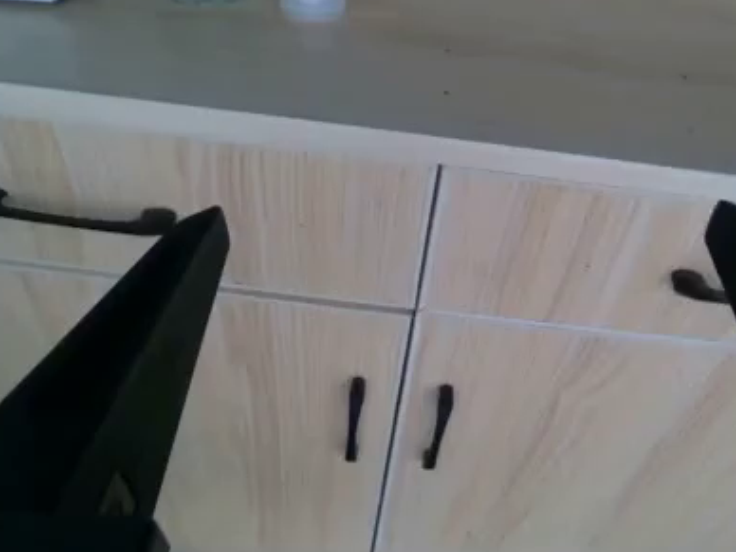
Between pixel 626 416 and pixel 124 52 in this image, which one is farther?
pixel 626 416

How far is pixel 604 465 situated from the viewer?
0.66 meters

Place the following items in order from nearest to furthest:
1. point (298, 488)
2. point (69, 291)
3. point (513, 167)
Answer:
point (513, 167) → point (69, 291) → point (298, 488)

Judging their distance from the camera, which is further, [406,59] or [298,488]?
[298,488]

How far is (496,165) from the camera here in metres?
0.34

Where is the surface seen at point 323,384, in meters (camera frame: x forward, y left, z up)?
(0.538, 0.037, -0.092)

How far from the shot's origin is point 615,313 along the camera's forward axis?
0.44m

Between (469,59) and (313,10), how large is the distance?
4.26 inches

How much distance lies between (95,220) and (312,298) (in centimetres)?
14.3

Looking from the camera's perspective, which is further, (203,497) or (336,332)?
(203,497)

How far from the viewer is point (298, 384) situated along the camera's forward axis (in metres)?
0.54

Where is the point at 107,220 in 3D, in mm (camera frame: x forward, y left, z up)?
(389, 156, 34)

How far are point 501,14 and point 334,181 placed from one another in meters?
0.21

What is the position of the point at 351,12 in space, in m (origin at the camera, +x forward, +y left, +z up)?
(0.429, 0.011, 0.185)

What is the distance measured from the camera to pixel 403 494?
73.6 cm

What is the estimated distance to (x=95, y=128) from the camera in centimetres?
33.7

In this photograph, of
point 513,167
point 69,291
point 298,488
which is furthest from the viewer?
point 298,488

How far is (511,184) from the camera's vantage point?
0.35m

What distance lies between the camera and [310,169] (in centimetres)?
34.6

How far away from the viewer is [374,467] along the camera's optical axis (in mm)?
674

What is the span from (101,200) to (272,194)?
10.2 centimetres

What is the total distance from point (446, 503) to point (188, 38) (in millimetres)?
593

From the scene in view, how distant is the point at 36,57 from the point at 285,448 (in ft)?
1.41
